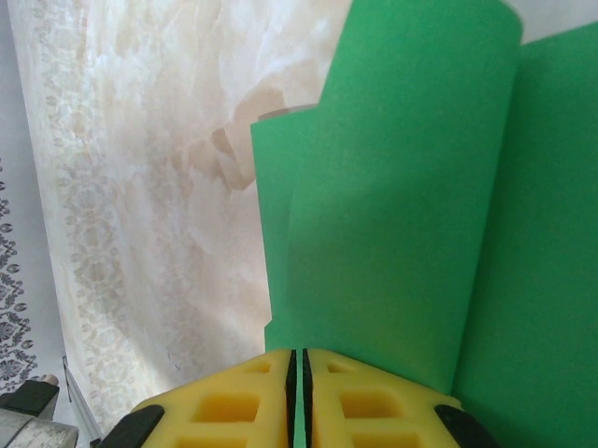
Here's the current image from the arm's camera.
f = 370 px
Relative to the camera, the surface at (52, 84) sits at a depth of 12.6 inches.
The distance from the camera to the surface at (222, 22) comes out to 4.3 inches.
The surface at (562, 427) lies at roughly 2.2 inches from the camera.
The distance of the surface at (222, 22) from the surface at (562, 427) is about 4.9 inches.
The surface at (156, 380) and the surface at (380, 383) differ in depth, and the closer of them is the surface at (380, 383).
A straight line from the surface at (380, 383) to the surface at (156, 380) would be 7.3 inches long.
